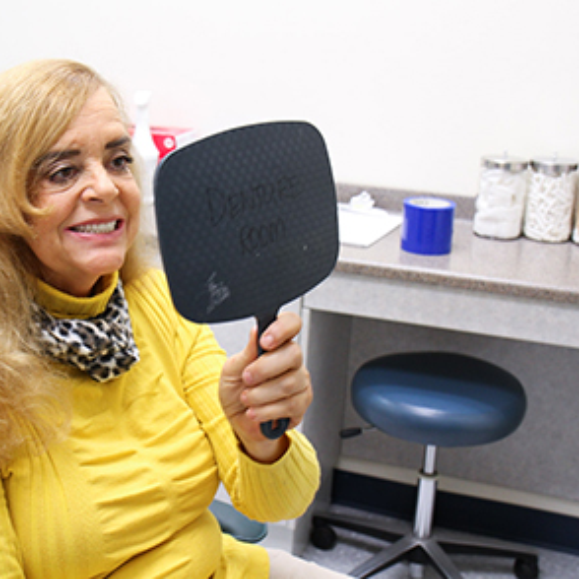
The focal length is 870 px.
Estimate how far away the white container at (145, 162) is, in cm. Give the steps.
Opposite edges: (138, 91), (155, 235)
True span ≈ 37.9 cm
Apparent span = √((155 - 138)² + (235 - 91)²) = 145 px
Distance = focal length × true span / apparent span = 870 × 37.9 / 145 = 227.4 cm
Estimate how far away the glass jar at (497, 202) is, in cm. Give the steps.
Opposite edges: (505, 154), (496, 239)
True span ≈ 20.0 cm
Apparent span = √((505 - 496)² + (239 - 154)²) = 85 px
Distance = focal length × true span / apparent span = 870 × 20.0 / 85 = 204.7 cm
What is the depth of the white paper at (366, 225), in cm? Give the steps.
Opposite edges: (338, 213), (402, 221)
True span ≈ 15.9 cm
Apparent span = √((402 - 338)² + (221 - 213)²) = 64 px
Distance = focal length × true span / apparent span = 870 × 15.9 / 64 = 216.1 cm
